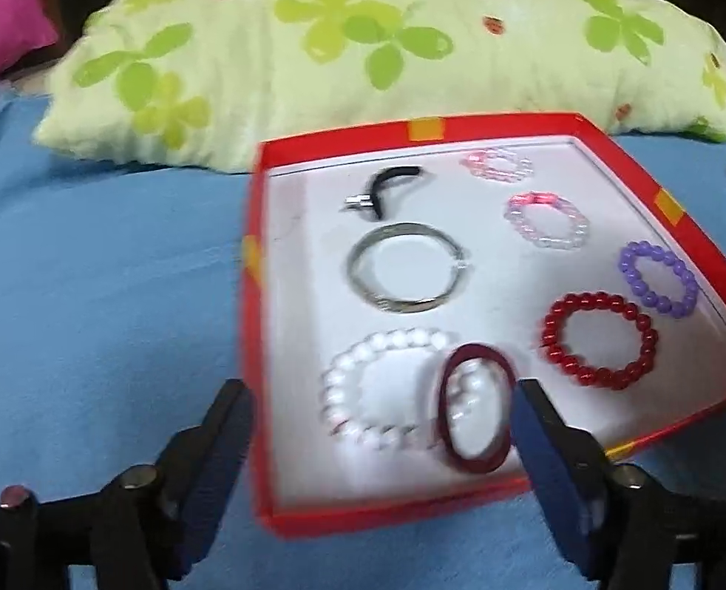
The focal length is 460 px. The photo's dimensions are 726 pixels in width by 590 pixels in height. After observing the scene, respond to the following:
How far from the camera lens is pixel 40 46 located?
46.7 centimetres

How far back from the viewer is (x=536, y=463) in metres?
0.090

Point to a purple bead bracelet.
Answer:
(659, 279)

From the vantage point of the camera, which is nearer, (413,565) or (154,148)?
(413,565)

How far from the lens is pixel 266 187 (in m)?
0.308

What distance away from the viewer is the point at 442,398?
0.180m

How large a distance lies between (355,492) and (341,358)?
0.063 meters

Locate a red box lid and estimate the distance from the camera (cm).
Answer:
(253, 353), 19.8 cm

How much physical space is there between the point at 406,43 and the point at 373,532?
1.109 ft

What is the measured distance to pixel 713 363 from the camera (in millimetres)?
191

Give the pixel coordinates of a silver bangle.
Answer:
(404, 268)

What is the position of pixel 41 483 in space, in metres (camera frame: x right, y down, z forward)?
(-0.161, 0.097, 0.170)

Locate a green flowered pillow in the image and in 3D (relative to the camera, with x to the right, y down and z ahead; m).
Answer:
[393, 58], at (0.023, -0.187, 0.325)

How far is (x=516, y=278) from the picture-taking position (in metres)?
0.242

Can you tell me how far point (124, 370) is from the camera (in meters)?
0.220

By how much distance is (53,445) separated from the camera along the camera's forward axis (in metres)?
0.186

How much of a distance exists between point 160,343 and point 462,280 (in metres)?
0.170

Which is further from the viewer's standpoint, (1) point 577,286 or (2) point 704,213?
(2) point 704,213

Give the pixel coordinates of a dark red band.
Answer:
(478,404)

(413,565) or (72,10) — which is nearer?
(413,565)

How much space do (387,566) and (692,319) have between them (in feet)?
0.689

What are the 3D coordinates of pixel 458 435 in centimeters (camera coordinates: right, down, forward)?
(4.0, 6.0, 18.3)

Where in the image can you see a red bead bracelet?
(600,341)
